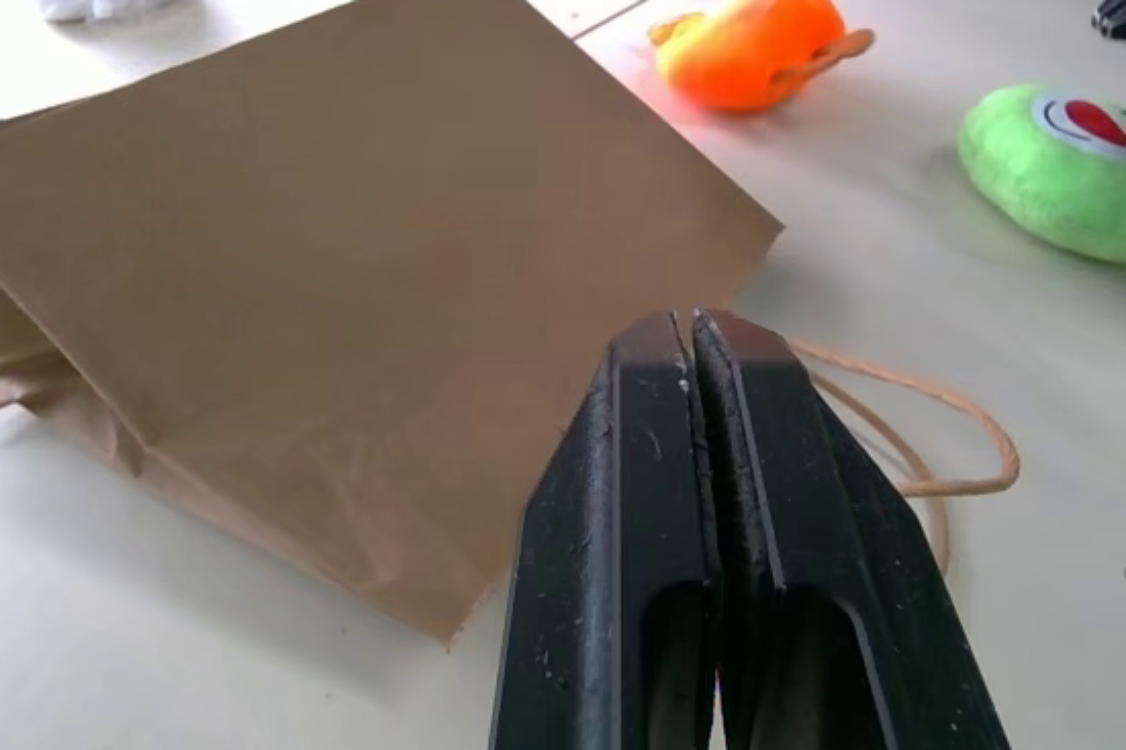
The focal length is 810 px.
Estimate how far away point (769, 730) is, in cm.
6.3
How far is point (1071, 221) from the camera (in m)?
0.31
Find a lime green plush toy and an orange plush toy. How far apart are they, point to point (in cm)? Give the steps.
Lime green plush toy: pixel (1082, 172), depth ≈ 30.5 cm
Orange plush toy: pixel (746, 56), depth ≈ 36.0 cm
Gap in the image plane ≈ 13.3 cm
Depth gap = 36.0 − 30.5 = 5.5 cm
Distance = √(gap in the image plane² + depth gap²) = √(13.3² + 5.5²) = 14.4 cm
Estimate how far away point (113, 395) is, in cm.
17.2
